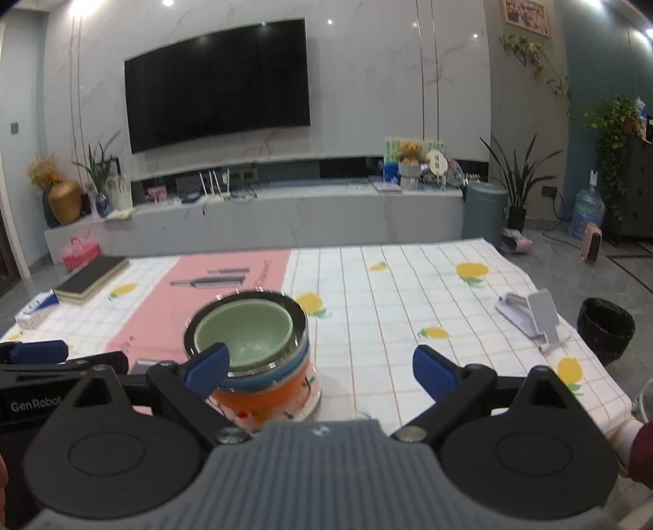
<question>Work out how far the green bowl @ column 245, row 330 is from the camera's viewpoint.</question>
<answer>0.327 m</answer>
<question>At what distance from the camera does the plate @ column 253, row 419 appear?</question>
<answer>0.294 m</answer>
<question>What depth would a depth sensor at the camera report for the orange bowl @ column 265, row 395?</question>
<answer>0.267 m</answer>
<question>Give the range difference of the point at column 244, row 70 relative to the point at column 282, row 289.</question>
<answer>0.881 m</answer>
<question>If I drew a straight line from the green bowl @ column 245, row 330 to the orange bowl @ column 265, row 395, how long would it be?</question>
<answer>0.085 m</answer>
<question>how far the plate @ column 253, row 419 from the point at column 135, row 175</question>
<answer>2.226 m</answer>
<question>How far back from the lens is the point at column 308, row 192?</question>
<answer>1.773 m</answer>
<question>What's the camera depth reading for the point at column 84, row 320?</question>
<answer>0.510 m</answer>
